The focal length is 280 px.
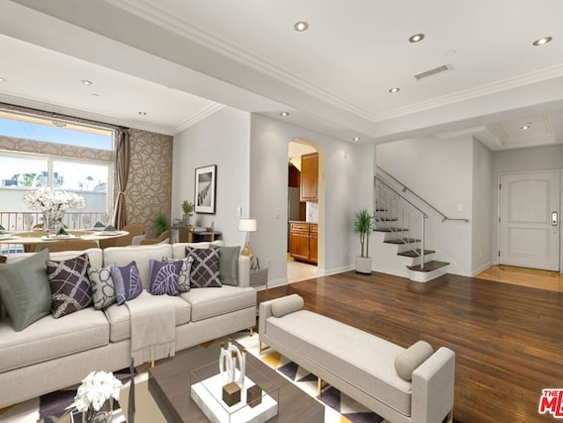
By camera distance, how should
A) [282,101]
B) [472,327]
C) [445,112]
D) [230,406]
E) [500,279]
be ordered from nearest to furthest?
[230,406], [472,327], [282,101], [445,112], [500,279]

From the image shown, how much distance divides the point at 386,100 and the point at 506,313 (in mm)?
3610

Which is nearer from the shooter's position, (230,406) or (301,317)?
(230,406)

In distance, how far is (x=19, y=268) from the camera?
2.10 metres

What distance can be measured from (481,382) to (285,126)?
165 inches

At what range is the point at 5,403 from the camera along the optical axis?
1744 millimetres

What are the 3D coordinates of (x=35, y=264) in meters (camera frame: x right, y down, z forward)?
(-2.02, 0.43, 2.23)

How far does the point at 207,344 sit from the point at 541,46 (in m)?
4.94

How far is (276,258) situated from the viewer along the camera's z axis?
16.0 ft

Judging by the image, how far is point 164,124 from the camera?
21.9ft

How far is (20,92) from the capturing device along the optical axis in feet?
15.8

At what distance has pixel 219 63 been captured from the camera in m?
3.28

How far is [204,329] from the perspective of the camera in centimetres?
270

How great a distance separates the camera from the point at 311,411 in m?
1.43

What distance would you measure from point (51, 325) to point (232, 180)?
3.32m

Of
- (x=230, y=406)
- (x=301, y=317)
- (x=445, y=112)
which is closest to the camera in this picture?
(x=230, y=406)

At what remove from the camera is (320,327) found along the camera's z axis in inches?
91.8

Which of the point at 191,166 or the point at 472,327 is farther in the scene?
the point at 191,166

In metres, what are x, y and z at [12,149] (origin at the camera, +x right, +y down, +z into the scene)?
(-5.09, -1.18, 5.13)

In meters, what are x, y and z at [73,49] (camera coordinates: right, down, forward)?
(-2.01, -1.56, 2.64)

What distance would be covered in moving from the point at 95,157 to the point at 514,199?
973 centimetres

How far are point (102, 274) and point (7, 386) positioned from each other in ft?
3.05
